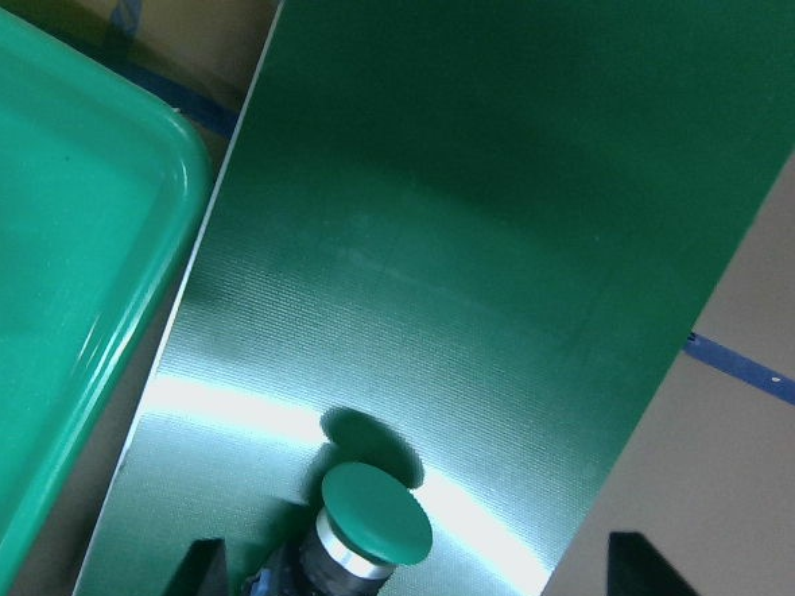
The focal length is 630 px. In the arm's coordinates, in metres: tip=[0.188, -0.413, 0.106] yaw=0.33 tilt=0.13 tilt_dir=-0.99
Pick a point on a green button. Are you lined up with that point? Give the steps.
Green button: at (371, 506)
Where the gripper would land: (399, 474)
Offset right in the image ≈ -0.009 m
Offset up in the image ≈ -0.005 m
Image right, in the arm's axes = (cos(yaw), sin(yaw)) = (cos(0.33), sin(0.33)) = (0.946, 0.324)
Image up, in the arm's axes = (-sin(yaw), cos(yaw)) = (-0.324, 0.946)
Move = offset right * image right + offset up * image up = -0.009 * (0.946, 0.324) + (-0.005) * (-0.324, 0.946) = (-0.007, -0.008) m
New position = tip + move = (0.188, -0.413) + (-0.007, -0.008) = (0.181, -0.421) m
Distance to move = sqrt((-0.007)^2 + (-0.008)^2) = 0.011 m
Lined up (within 0.02 m)? 0.011 < 0.02, so yes
